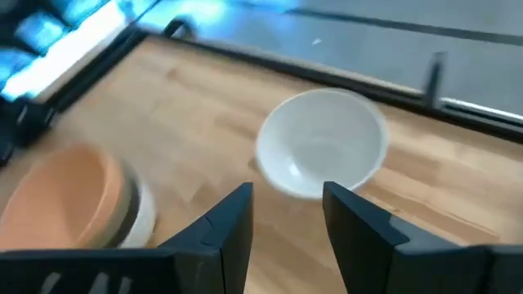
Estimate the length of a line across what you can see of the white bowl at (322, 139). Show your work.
Real size ≈ 15.8 cm
Opposite edges: (257, 158), (385, 127)
Size in the image = √((385 − 257)² + (158 − 127)²) = 132 px
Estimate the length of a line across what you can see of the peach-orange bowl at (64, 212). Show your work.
Real size ≈ 14.3 cm
Opposite edges: (10, 197), (126, 195)
Size in the image = √((126 − 10)² + (197 − 195)²) = 116 px
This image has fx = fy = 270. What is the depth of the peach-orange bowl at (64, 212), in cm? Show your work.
Distance from the camera = focal length × real size ÷ size in the image = 270 × 14.3 ÷ 116 = 33.3 cm
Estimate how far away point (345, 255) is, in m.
0.08
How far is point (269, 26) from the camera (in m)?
2.08
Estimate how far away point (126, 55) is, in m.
0.71
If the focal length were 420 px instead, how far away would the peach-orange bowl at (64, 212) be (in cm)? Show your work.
Distance from the camera = focal length × real size ÷ size in the image = 420 × 14.3 ÷ 116 = 51.8 cm
